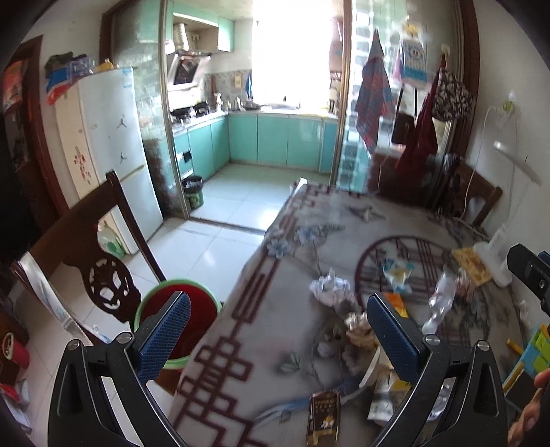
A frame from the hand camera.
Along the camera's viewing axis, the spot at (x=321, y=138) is 2.4 metres out.
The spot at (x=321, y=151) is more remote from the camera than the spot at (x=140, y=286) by 1.2 metres.
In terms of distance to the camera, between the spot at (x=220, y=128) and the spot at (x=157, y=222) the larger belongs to the spot at (x=220, y=128).
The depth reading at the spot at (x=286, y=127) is 2.5 metres.
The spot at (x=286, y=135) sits 2.5 metres from the camera.
